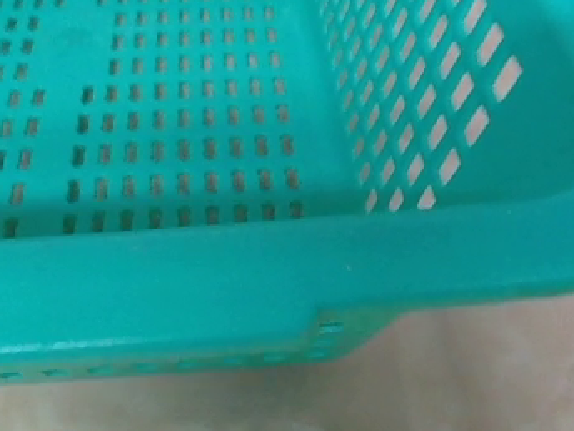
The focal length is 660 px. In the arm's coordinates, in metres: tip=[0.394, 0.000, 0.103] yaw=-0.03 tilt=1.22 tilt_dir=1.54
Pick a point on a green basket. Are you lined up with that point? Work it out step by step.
Green basket: at (232, 296)
Where the gripper would land if lowered vertically: (268, 377)
Error right in the picture ~ -0.004 m
Error up in the picture ~ 0.001 m
Picture right, in the arm's axes = (cos(yaw), sin(yaw)) = (cos(-0.03), sin(-0.03)) = (1.000, -0.030)
Picture up, in the arm's axes = (-sin(yaw), cos(yaw)) = (0.030, 1.000)
Move = error right * picture right + error up * picture up = -0.004 * (1.000, -0.030) + 0.001 * (0.030, 1.000) = (-0.004, 0.001) m
Target = tip + move = (0.394, 0.000) + (-0.004, 0.001) = (0.390, 0.001) m
Length of the move = sqrt((-0.004)**2 + 0.001**2) = 0.004 m
Lined up (within 0.02 m)? 0.004 < 0.02, so yes
